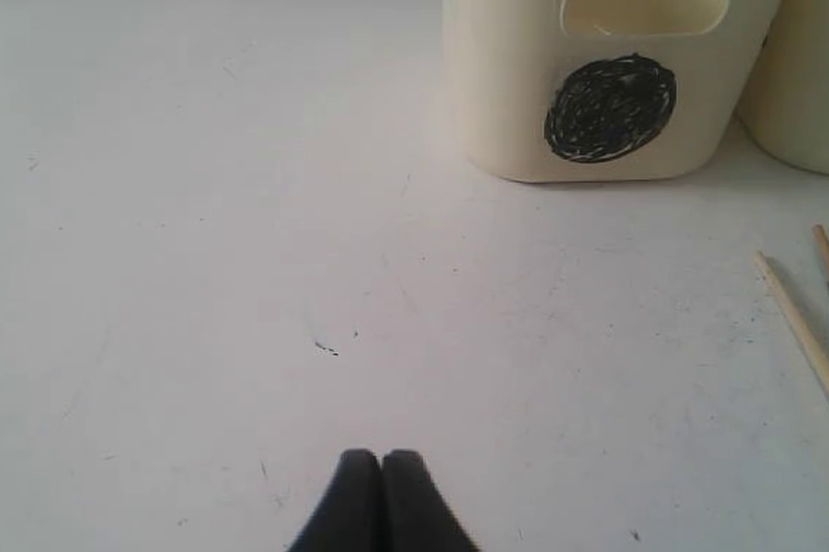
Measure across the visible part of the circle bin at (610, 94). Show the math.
Actual size ~ 15.7 cm
Opposite edges: (451, 91), (740, 91)
Size in the image = 740 - 451 = 289 px
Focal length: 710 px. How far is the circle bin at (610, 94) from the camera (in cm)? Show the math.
Depth = focal length * actual size / size in the image = 710 * 15.7 / 289 = 38.6 cm
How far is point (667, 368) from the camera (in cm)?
30.9
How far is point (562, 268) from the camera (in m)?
0.362
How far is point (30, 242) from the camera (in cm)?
38.0
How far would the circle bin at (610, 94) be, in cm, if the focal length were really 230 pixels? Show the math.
Depth = focal length * actual size / size in the image = 230 * 15.7 / 289 = 12.5 cm
